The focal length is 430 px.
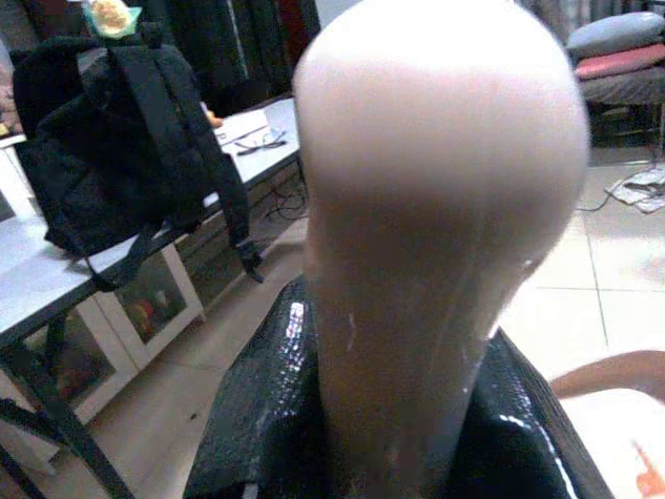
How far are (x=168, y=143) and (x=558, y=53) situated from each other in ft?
1.834

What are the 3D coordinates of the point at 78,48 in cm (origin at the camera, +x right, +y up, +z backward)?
(-31.5, 24.8, -53.1)

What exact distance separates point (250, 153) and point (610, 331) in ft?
3.322

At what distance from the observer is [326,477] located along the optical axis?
0.060 meters

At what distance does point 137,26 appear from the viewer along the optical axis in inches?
22.04

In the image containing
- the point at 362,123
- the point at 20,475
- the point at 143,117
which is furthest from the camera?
the point at 20,475

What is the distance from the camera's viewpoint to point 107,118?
54.8 cm

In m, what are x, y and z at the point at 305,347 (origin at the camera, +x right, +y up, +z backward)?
(-0.004, -0.015, -0.064)

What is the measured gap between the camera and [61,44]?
0.531m

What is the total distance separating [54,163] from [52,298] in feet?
0.597

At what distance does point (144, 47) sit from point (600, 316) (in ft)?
3.996

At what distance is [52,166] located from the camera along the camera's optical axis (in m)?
0.565

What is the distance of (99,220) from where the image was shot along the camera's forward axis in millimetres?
597

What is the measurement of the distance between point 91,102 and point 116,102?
28mm

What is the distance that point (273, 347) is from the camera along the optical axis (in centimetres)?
6.5

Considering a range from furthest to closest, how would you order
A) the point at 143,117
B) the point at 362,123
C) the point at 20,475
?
the point at 20,475
the point at 143,117
the point at 362,123

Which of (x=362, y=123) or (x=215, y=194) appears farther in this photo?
(x=215, y=194)

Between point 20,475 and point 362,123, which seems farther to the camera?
point 20,475

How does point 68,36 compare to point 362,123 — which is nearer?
point 362,123

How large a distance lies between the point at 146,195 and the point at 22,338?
0.765ft

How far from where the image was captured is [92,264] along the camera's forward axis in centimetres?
57.5

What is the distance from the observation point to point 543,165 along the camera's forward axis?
5.9cm

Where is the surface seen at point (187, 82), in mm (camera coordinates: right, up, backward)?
(-201, 231, -593)
